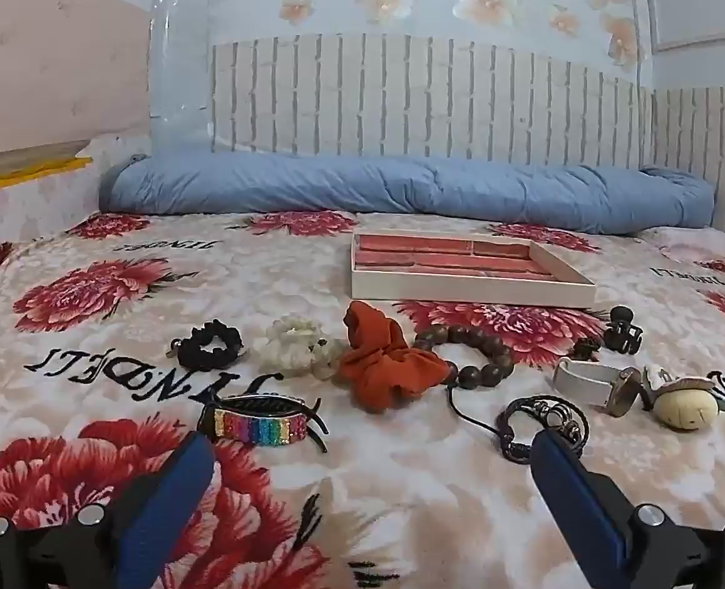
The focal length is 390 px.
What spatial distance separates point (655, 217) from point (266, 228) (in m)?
1.10

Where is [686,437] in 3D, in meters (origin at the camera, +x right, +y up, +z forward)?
(0.255, -0.106, 0.208)

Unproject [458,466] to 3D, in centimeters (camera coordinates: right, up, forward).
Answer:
(5.9, -10.4, 21.4)

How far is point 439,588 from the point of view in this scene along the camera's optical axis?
0.13 meters

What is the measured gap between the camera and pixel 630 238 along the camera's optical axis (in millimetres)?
976

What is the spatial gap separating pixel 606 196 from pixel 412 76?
794 millimetres

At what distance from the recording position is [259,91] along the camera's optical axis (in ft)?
4.19

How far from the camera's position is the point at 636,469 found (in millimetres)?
185

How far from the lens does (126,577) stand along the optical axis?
0.05 metres

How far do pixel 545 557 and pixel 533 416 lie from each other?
13.0 cm

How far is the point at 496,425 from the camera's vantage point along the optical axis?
25.2 cm

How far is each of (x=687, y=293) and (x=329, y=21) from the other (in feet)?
4.59

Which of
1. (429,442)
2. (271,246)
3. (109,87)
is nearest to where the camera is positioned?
(429,442)

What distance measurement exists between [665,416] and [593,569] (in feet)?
0.85

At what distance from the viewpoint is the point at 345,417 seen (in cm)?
25.9

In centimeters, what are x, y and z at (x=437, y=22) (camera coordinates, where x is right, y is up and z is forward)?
(27.2, 102.4, 116.8)

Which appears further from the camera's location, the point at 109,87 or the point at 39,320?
the point at 109,87

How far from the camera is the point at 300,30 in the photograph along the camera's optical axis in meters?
1.19

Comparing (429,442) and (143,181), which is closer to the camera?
(429,442)

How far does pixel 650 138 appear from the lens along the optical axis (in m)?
1.25

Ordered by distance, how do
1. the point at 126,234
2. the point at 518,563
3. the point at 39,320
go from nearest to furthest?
1. the point at 518,563
2. the point at 39,320
3. the point at 126,234

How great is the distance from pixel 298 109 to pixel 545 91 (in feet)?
3.10
